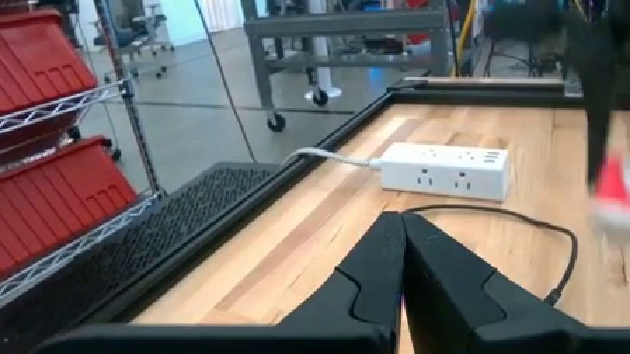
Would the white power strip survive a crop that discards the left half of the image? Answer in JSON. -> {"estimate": "yes"}
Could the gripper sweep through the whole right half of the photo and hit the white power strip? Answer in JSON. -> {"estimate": "yes"}
